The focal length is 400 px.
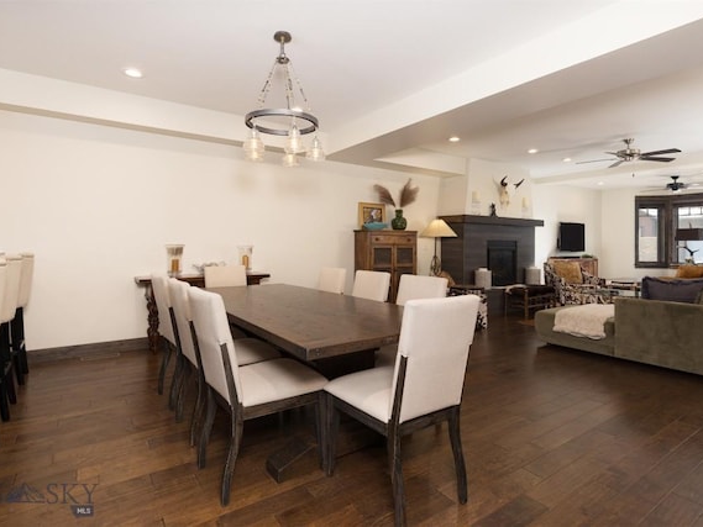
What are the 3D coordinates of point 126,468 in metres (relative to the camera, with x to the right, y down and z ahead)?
(-1.17, 1.07, 2.05)

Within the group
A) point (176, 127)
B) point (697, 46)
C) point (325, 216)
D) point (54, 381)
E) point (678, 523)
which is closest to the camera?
point (678, 523)

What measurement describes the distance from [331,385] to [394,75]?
271 centimetres

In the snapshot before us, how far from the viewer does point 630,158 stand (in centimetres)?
548

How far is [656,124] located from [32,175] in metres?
6.93

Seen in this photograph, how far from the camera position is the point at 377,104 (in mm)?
4131

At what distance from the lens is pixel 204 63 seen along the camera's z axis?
3.22m

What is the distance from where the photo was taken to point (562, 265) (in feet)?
24.4

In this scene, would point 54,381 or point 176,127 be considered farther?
point 176,127

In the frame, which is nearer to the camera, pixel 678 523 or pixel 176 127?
pixel 678 523

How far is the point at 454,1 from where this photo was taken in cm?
242

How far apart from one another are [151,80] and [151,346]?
2.65 meters

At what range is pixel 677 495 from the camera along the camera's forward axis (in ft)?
6.23

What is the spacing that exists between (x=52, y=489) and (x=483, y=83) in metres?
3.78

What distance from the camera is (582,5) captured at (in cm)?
246

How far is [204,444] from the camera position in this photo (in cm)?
202

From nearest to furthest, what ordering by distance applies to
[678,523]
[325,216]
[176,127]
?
[678,523]
[176,127]
[325,216]

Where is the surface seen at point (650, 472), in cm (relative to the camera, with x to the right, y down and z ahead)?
(154, 108, 209)

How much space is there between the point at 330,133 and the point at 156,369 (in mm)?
3403

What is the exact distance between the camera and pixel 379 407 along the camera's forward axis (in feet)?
5.62

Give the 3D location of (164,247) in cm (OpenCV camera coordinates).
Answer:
(-209, -18, 442)

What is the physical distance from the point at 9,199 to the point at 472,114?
433 cm
